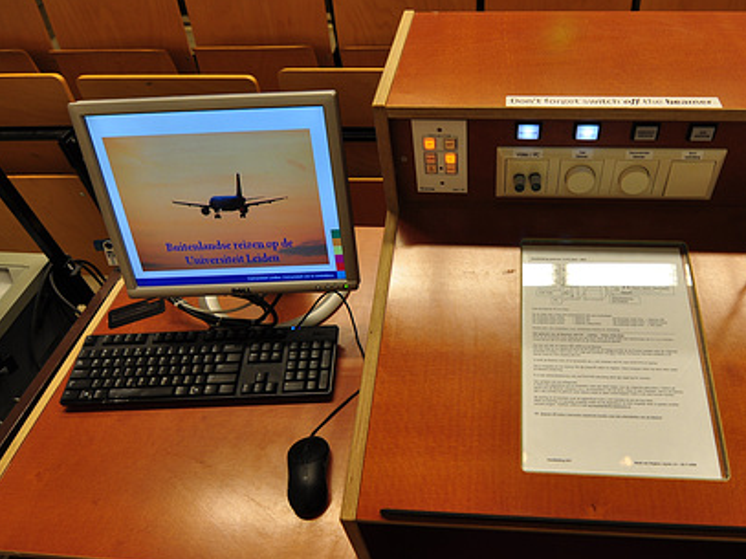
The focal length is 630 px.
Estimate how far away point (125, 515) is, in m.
0.79
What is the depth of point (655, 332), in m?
0.79
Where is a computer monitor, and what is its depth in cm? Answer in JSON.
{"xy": [224, 191], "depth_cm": 84.8}
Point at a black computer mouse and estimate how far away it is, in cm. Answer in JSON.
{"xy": [308, 477], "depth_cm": 78.4}
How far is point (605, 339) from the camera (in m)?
0.79
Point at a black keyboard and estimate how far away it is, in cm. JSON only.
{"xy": [204, 369], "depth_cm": 91.2}
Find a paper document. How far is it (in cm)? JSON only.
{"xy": [613, 365], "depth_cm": 77.2}
